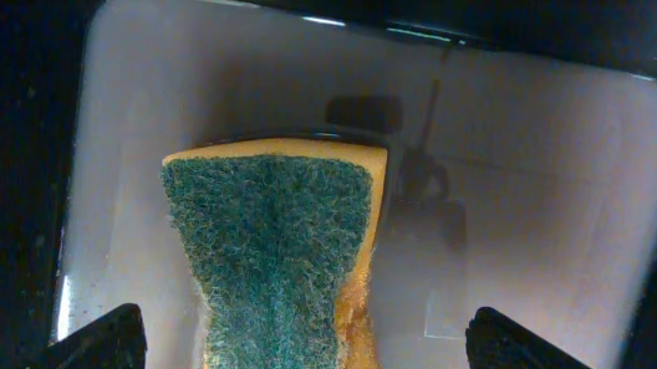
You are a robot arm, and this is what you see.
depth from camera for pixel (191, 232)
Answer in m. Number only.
0.092

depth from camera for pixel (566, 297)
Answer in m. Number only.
0.121

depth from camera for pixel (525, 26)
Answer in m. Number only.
0.103

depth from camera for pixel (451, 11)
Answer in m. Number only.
0.103

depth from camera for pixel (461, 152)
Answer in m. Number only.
0.117

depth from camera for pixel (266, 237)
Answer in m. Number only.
0.090

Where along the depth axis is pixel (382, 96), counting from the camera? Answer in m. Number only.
0.116

